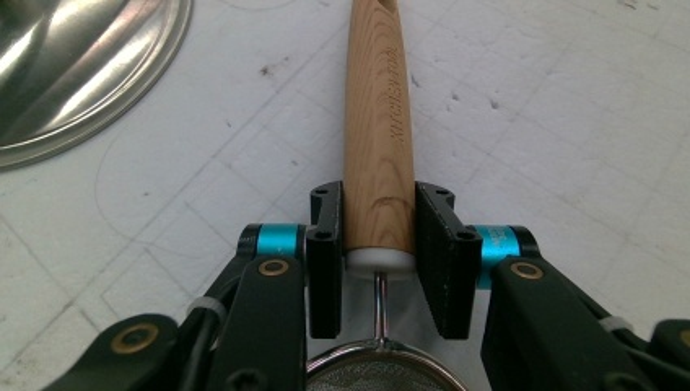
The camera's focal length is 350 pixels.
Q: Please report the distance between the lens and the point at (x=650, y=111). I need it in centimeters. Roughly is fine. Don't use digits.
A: Twelve centimetres.
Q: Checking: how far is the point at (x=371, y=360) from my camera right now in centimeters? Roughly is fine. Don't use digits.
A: Eight centimetres.
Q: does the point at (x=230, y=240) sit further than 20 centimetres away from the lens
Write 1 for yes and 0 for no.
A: 0
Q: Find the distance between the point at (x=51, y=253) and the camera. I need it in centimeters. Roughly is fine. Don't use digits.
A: Twelve centimetres.
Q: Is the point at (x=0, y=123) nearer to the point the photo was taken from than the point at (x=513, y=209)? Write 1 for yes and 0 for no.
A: 0
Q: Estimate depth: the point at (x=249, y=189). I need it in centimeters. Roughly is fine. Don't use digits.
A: Twelve centimetres.
